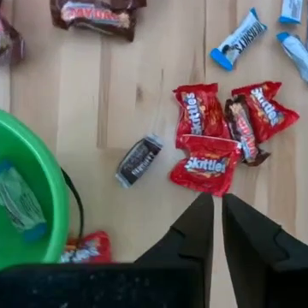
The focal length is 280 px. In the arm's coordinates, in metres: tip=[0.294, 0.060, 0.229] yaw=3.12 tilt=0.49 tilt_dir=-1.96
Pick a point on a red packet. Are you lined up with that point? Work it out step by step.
Red packet: pixel (84, 249)
Where the gripper would land: (165, 192)
Offset right in the image ~ -0.092 m
Offset up in the image ~ -0.062 m
Image right, in the arm's axes = (cos(yaw), sin(yaw)) = (cos(3.12), sin(3.12)) = (-1.000, 0.022)
Image up, in the arm's axes = (-sin(yaw), cos(yaw)) = (-0.022, -1.000)
Move = offset right * image right + offset up * image up = -0.092 * (-1.000, 0.022) + (-0.062) * (-0.022, -1.000) = (0.093, 0.060) m
Goal = tip + move = (0.294, 0.060) + (0.093, 0.060) = (0.387, 0.120) m
Length of the move = sqrt(0.093**2 + 0.060**2) = 0.111 m
Lined up (within 0.02 m)? 0.111 >= 0.02, so no
